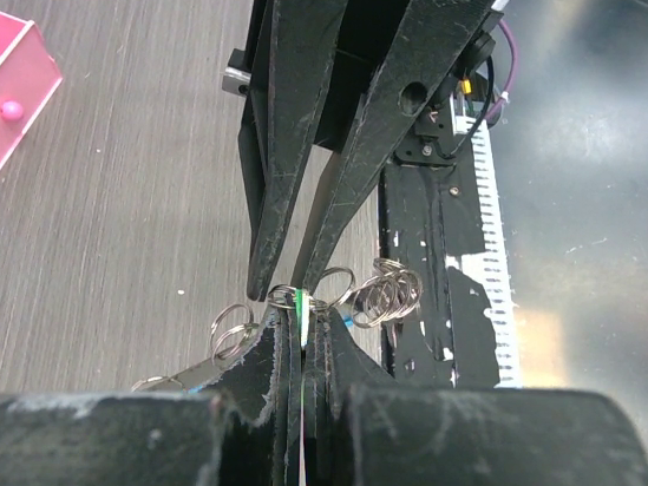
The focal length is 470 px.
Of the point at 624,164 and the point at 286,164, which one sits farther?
the point at 624,164

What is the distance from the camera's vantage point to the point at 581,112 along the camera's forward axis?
58.0 centimetres

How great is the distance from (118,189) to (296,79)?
37.1 centimetres

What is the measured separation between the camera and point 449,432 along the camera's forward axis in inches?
1.28

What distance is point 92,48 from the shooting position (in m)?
0.51

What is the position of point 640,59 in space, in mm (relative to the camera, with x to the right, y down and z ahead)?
(424, -246, 630)

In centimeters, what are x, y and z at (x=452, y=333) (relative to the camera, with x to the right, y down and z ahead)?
(12.5, 8.8, 45.0)

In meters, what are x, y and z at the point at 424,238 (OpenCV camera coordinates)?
(0.104, -0.004, 0.484)

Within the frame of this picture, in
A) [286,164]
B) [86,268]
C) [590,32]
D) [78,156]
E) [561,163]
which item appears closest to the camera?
[286,164]

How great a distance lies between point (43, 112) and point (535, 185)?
1.758 feet

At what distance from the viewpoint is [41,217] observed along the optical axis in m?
0.43

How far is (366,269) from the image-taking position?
1.517 ft

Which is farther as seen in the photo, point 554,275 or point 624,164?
point 624,164

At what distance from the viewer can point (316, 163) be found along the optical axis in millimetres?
514

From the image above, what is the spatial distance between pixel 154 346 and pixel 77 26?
37.4 centimetres

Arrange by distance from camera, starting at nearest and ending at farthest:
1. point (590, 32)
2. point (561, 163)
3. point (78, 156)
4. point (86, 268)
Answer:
point (86, 268) → point (78, 156) → point (561, 163) → point (590, 32)

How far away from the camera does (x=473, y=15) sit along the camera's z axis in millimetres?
126

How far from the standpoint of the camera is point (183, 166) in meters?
0.47

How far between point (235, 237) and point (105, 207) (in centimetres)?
12.8

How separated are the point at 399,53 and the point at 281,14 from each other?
35 mm

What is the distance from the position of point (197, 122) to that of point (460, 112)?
0.997 feet

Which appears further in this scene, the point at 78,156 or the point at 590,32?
the point at 590,32

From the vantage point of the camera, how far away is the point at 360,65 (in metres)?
0.15
